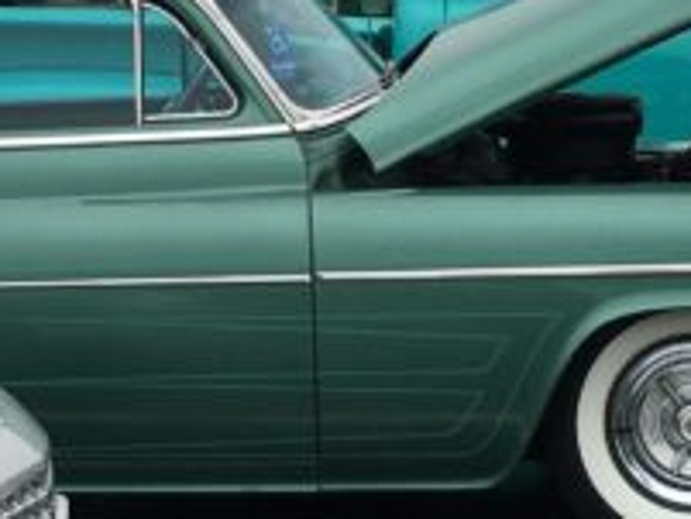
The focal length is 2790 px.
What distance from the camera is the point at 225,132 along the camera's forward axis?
699cm

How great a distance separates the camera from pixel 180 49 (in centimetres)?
708

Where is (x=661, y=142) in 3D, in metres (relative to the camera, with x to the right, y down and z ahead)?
(1.12, -0.41, 10.16)

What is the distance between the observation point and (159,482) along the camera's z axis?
6876 millimetres

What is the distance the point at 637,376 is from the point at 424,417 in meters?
0.56

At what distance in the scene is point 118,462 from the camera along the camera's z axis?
6843 millimetres

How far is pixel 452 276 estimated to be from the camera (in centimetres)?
679

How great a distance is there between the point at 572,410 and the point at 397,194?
70cm

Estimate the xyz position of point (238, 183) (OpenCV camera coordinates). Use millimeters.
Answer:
(-263, -188, 6937)

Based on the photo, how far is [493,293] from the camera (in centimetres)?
681

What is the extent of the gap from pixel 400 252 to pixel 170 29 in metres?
0.86

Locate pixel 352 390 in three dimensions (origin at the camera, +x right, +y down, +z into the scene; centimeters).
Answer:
(2, 32, 681)

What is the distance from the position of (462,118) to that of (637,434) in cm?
92

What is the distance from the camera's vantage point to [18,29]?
23.5 ft

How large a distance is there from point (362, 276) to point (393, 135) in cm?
36

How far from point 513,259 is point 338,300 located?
1.42 ft

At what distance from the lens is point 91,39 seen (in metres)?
7.11

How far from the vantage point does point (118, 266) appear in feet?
22.3
